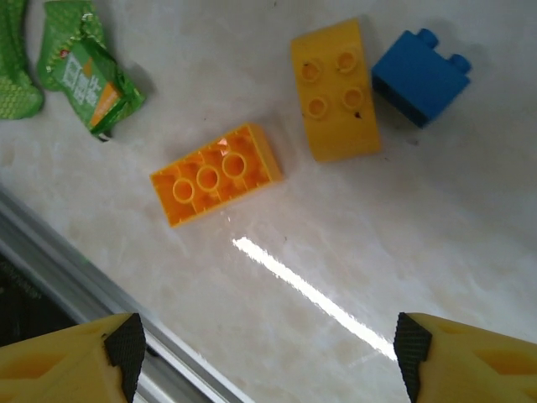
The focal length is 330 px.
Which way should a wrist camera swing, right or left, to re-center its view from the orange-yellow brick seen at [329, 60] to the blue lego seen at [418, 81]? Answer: right
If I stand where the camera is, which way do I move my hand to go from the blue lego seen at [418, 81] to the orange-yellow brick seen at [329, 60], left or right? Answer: left
